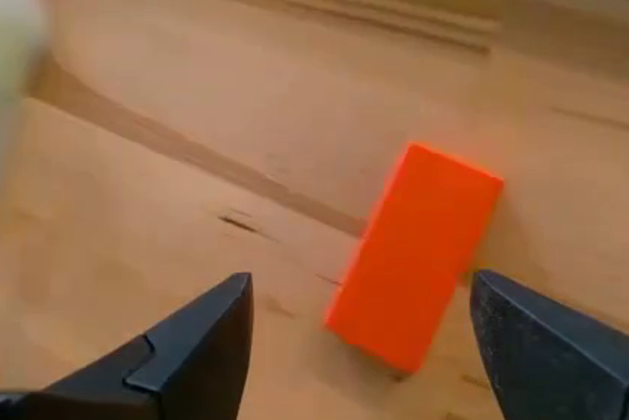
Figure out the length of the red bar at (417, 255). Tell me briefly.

It comes to about 6.2 centimetres.

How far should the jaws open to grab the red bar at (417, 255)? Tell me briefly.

It's about 3.0 centimetres across.

